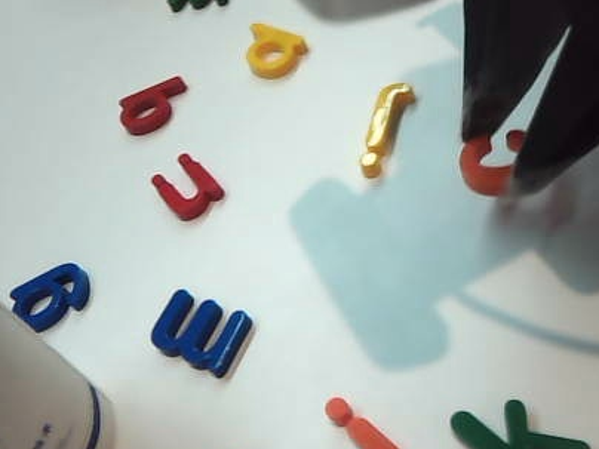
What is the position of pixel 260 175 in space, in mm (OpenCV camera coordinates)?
(-16, -19, 265)

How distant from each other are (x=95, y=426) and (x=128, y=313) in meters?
0.05

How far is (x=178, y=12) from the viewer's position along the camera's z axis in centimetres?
34.5

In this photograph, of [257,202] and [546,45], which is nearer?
[546,45]

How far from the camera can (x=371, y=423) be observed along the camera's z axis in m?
0.20

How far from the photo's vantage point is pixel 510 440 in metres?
0.18

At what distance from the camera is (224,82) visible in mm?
304

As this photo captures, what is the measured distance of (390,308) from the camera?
8.47 inches

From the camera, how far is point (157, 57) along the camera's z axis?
0.33 meters

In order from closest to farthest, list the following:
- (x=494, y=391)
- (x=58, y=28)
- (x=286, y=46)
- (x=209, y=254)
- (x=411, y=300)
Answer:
(x=494, y=391), (x=411, y=300), (x=209, y=254), (x=286, y=46), (x=58, y=28)

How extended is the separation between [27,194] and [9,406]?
0.512 ft

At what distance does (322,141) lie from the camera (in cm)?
26.4

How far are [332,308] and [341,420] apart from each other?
40mm

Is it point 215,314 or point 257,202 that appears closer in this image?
point 215,314

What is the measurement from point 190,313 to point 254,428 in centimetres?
5.2

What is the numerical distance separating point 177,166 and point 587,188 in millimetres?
158

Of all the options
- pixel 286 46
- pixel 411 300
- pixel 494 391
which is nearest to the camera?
pixel 494 391

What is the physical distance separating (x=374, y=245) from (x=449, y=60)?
86 mm

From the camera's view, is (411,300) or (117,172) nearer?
(411,300)

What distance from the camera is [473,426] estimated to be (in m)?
0.18

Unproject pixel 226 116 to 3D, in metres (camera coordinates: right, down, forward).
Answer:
(-0.032, -0.047, 0.291)

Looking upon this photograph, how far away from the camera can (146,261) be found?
26.0 centimetres

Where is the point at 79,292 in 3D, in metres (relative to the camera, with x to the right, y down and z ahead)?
(-0.085, 0.026, 0.258)
